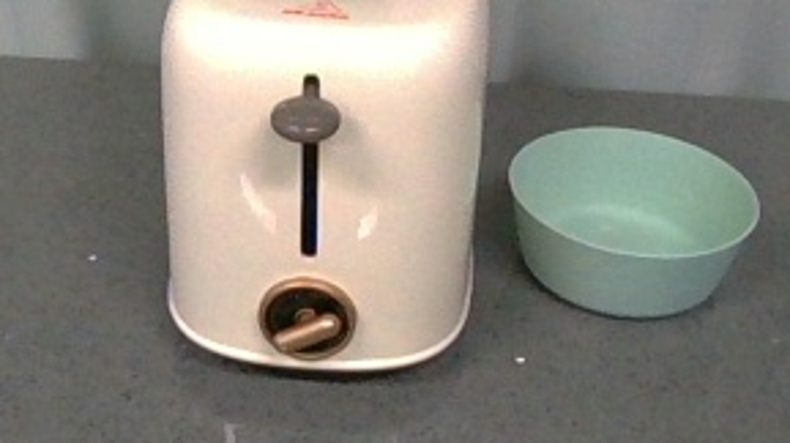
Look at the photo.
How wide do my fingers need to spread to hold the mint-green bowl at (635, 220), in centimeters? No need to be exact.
Roughly 11 cm.
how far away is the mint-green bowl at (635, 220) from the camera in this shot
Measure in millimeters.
Around 583 mm.
